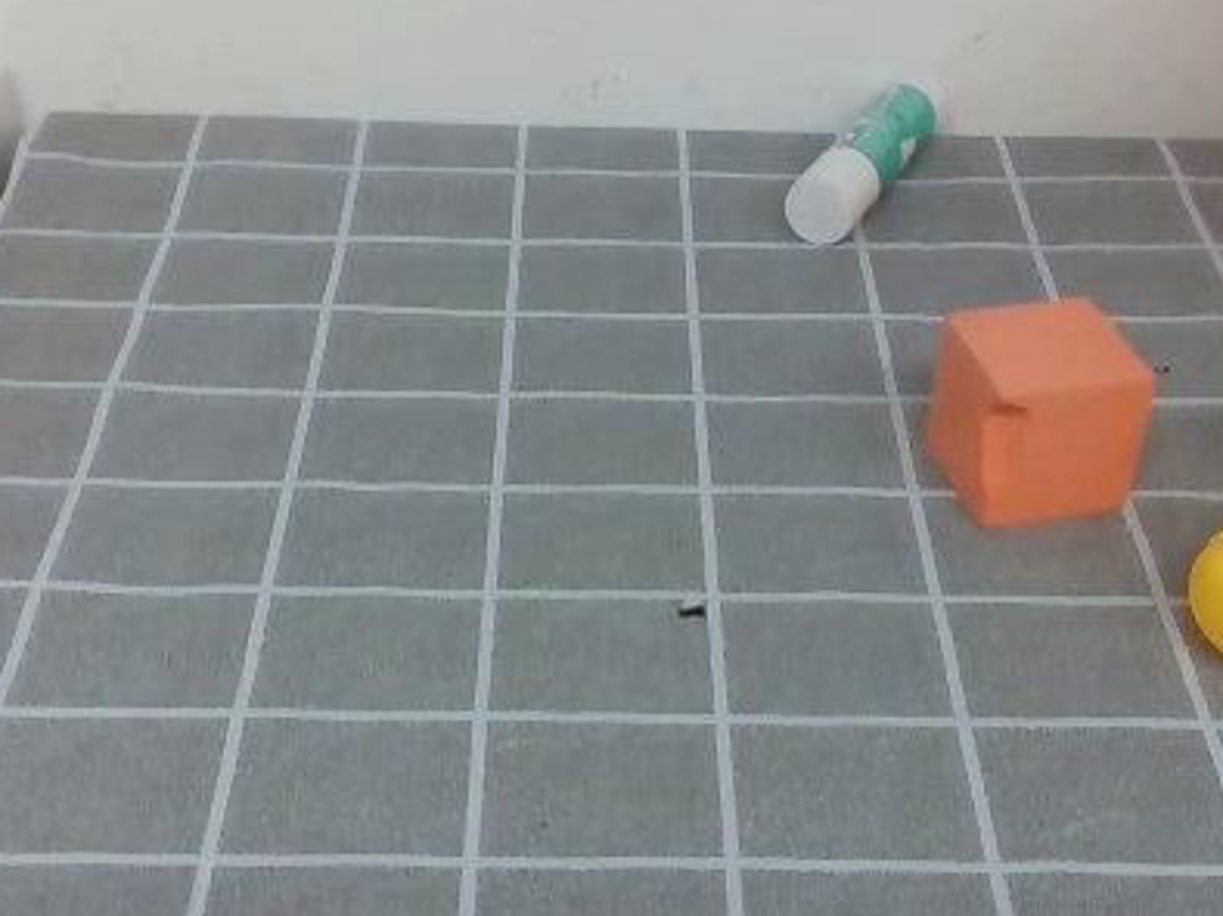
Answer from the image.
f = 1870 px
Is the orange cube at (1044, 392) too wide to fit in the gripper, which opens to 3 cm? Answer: Yes.
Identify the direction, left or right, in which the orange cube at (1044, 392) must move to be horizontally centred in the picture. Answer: left
